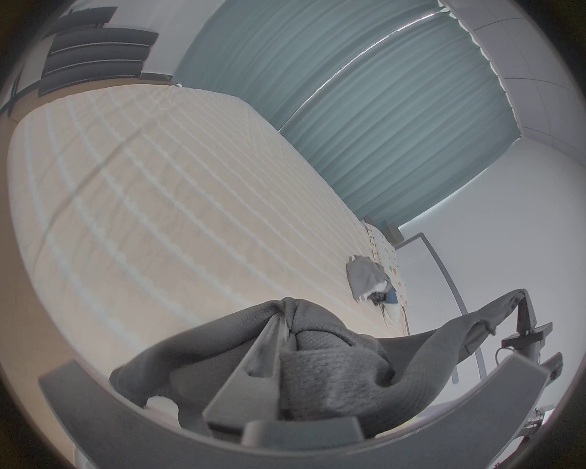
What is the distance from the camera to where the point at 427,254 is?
1.145 m

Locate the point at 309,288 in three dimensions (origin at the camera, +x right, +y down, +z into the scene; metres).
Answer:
(0.051, 0.155, 0.441)

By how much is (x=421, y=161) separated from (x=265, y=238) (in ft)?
5.843

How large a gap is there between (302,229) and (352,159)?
1259 mm

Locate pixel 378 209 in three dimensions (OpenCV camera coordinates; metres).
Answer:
(0.987, -0.292, 1.669)

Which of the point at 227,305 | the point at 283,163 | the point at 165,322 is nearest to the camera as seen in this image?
the point at 165,322

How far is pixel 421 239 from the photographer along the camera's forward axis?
1.293 metres

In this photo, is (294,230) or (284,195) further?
(284,195)

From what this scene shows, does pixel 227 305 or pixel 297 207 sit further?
pixel 297 207

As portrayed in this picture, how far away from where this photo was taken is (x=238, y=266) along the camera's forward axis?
1.045 feet

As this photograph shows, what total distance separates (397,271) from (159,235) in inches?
54.12

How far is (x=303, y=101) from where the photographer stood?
1219 mm

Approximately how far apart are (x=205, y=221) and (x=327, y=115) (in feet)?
5.017

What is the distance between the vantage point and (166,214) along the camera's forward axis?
0.254 m

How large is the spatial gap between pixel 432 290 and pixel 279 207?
50.11 inches

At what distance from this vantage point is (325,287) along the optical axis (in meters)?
0.494

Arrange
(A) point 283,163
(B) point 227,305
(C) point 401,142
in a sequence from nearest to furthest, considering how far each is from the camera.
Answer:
(B) point 227,305
(A) point 283,163
(C) point 401,142

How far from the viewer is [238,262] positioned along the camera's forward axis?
0.324 meters

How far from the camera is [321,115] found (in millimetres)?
1270

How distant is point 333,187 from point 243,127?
3.853 ft

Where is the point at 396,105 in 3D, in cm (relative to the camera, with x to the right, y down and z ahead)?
(95.0, -117.7, 103.1)

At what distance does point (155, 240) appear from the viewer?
0.220m

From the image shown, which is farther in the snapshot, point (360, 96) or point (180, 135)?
point (360, 96)
